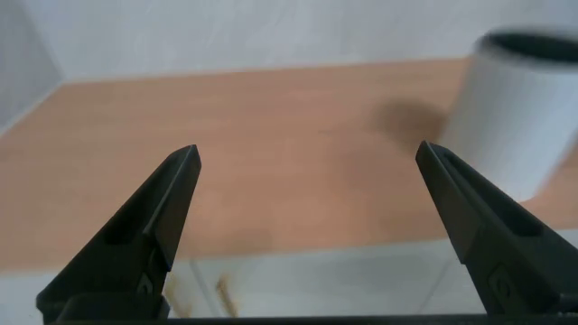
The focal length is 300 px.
> What's the distance between the point at 18,40 and the point at 237,221 (millimeters)?
708 mm
> What's the distance between the point at 303,108 and the point at 190,79 (millimeters)?
335 mm
> What's the distance between the point at 194,270 and the point at 230,24 (millimeters)?
605 mm
> Is the camera more than 200 mm away from the point at 237,221? Reply YES or NO.
YES
> How far is the point at 194,270 from me, looking through this camera (millimeters)?
385 mm
> What distance is the point at 303,108 from the camera at (millimeters)?
624 mm
> The point at 346,277 or the point at 230,24: which one is nearer the camera?
The point at 346,277
> please estimate depth for the point at 190,79
I need it in millimeters.
760 mm
